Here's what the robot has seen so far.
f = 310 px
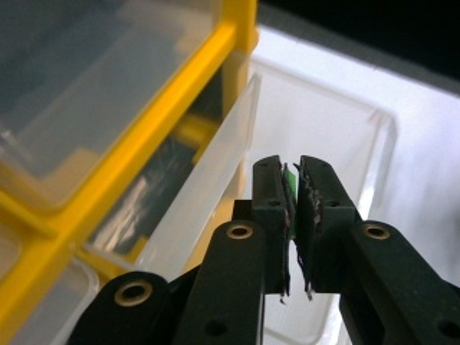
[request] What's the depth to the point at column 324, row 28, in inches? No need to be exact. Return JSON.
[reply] {"result_in": 50}
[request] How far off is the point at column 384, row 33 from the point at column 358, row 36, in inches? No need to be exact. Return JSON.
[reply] {"result_in": 4}
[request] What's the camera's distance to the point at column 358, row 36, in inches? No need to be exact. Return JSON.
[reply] {"result_in": 48}
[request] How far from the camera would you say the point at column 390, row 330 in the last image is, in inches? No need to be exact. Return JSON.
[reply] {"result_in": 2}
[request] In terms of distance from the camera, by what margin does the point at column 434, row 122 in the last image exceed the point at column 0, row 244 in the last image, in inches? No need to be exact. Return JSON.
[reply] {"result_in": 12}
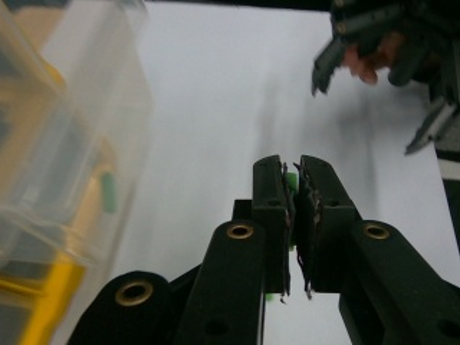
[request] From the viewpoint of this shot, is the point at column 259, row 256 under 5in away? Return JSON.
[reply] {"result": true}
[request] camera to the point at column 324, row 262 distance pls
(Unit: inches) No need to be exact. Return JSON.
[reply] {"result_in": 3}
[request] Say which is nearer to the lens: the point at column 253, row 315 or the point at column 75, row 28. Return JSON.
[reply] {"result": "point at column 253, row 315"}
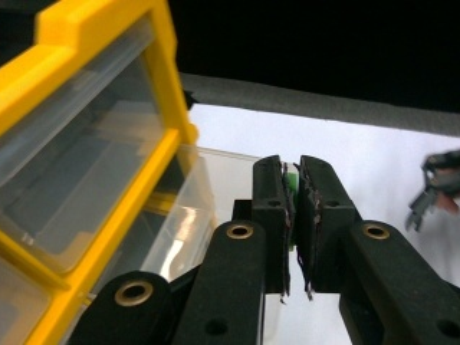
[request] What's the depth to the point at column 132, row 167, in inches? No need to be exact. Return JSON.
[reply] {"result_in": 8}
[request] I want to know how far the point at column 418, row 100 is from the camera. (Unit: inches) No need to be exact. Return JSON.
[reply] {"result_in": 49}
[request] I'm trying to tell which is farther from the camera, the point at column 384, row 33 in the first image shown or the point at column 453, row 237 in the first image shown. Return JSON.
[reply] {"result": "point at column 384, row 33 in the first image shown"}
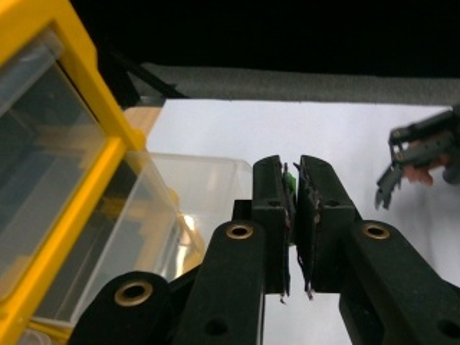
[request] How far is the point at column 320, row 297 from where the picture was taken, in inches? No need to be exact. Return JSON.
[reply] {"result_in": 13}
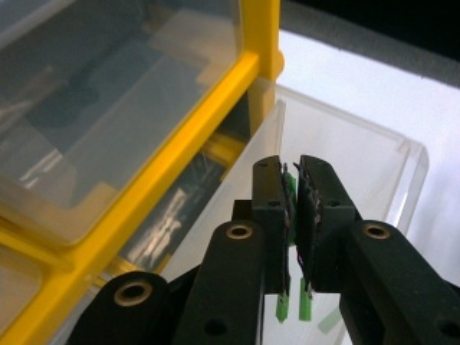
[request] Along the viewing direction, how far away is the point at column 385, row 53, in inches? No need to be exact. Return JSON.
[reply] {"result_in": 46}
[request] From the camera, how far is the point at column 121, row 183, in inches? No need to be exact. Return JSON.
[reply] {"result_in": 5}
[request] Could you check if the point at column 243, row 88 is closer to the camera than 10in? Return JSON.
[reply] {"result": true}
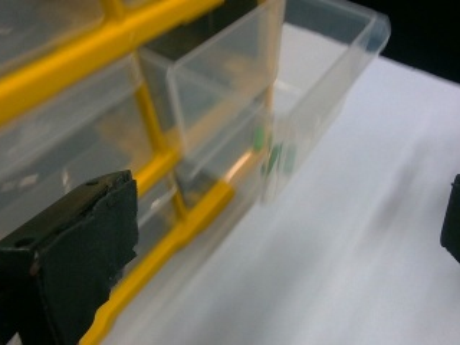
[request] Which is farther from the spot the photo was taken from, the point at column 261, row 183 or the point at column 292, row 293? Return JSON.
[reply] {"result": "point at column 292, row 293"}
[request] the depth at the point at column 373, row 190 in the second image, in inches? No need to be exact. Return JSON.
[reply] {"result_in": 12}
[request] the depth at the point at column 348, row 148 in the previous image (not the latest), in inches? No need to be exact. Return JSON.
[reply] {"result_in": 6}
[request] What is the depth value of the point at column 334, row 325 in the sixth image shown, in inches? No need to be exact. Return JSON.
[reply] {"result_in": 10}
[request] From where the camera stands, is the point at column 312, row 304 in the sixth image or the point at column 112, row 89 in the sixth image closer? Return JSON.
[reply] {"result": "point at column 112, row 89 in the sixth image"}
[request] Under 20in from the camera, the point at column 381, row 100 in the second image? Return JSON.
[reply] {"result": true}
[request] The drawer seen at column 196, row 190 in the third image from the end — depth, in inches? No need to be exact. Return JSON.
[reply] {"result_in": 10}
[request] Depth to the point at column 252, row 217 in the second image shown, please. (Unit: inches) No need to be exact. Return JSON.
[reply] {"result_in": 3}
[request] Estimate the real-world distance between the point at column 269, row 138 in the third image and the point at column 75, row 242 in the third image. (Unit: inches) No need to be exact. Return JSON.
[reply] {"result_in": 16}
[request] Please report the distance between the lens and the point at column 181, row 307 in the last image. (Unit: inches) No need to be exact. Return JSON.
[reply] {"result_in": 11}
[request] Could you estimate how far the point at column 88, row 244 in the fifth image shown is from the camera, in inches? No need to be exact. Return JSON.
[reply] {"result_in": 4}
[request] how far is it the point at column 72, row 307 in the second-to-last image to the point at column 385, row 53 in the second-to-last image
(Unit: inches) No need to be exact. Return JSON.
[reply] {"result_in": 54}
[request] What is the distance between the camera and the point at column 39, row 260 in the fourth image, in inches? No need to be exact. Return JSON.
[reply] {"result_in": 7}
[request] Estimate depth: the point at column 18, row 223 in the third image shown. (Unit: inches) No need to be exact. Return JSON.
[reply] {"result_in": 5}
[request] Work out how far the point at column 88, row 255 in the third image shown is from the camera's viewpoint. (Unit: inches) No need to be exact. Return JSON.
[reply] {"result_in": 7}
